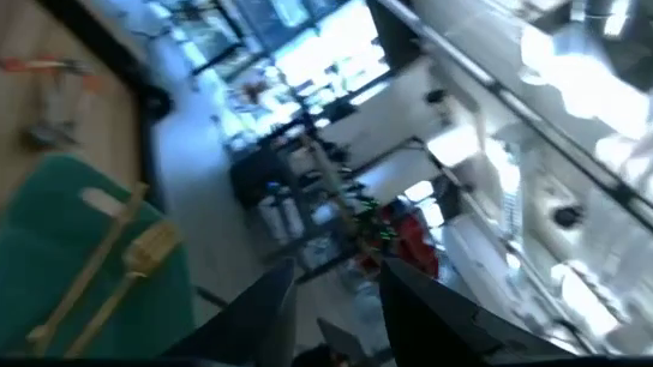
If the camera were rotated 180 degrees about its viewing axis, would the handle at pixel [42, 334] appear to the right of the gripper?
yes
Which half of the frame is the better place to drop a tool that must not touch the handle, left or right?
right
